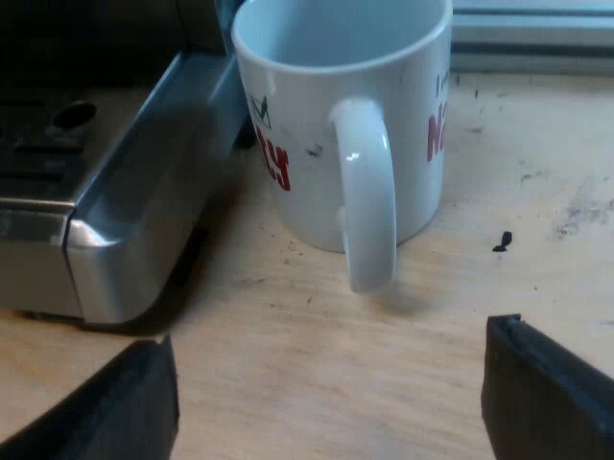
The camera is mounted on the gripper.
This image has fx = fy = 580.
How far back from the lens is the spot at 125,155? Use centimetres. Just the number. 23.8
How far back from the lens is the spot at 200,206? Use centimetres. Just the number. 25.9
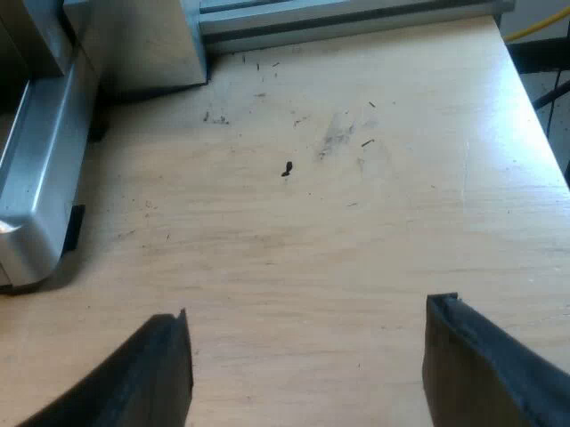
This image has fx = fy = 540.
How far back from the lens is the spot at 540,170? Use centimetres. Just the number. 32.4
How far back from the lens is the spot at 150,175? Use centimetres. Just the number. 36.5
